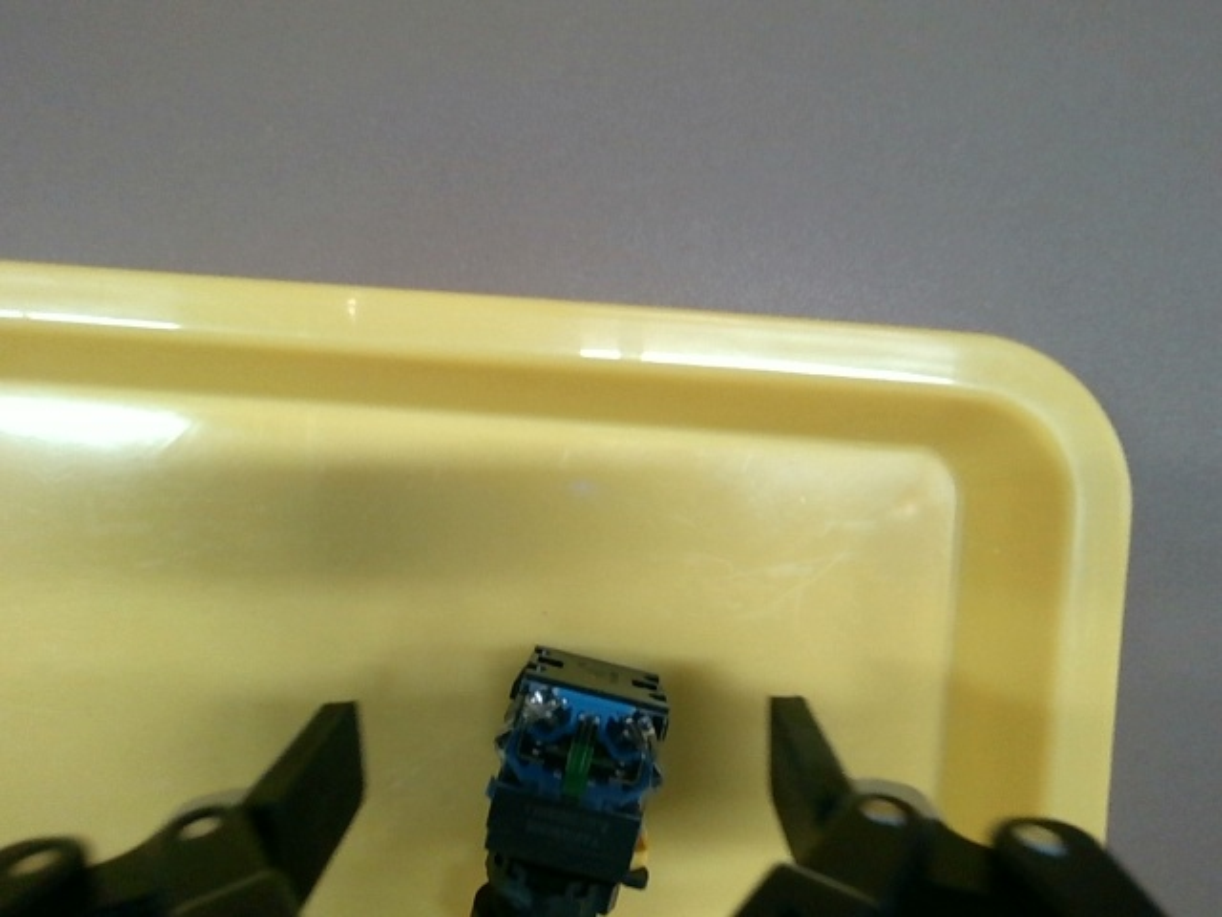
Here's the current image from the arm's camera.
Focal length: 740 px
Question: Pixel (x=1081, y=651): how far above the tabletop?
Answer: 2.7 centimeters

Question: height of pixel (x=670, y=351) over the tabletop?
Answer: 3.0 centimeters

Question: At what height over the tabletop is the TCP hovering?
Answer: 2.0 centimeters

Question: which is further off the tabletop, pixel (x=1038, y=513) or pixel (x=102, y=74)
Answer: Pixel (x=1038, y=513)

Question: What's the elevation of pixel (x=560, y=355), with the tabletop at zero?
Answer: 2.9 centimeters

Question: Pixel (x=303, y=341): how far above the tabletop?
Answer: 3.0 centimeters

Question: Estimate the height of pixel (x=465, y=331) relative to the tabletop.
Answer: 3.1 centimeters

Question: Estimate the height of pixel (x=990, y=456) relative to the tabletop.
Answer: 1.8 centimeters

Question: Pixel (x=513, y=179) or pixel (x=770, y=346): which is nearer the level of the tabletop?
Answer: Pixel (x=513, y=179)

